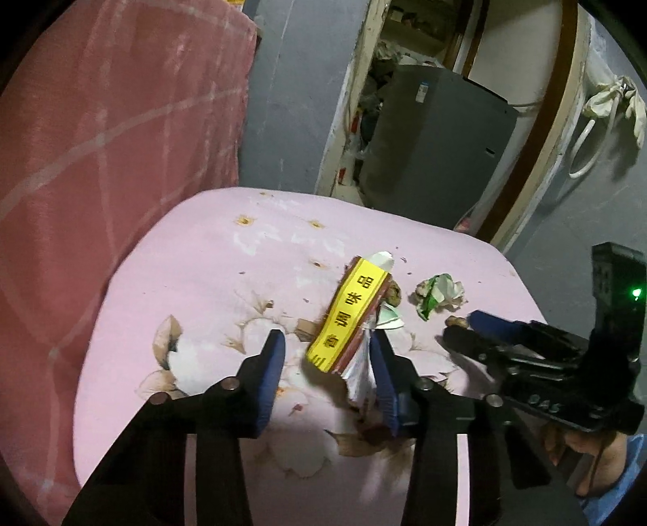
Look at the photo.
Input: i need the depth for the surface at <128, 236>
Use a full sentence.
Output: From the viewpoint of this photo, the surface at <128, 236> is 6.5 in away.
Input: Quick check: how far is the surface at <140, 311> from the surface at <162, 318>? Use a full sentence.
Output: The distance separating the surface at <140, 311> and the surface at <162, 318> is roughly 0.8 in.
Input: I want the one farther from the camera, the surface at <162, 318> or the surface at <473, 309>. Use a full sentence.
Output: Between the surface at <162, 318> and the surface at <473, 309>, the one lying at greater depth is the surface at <473, 309>.
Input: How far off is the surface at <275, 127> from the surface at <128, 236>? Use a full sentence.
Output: The direct distance between the surface at <128, 236> and the surface at <275, 127> works out to 17.7 in.
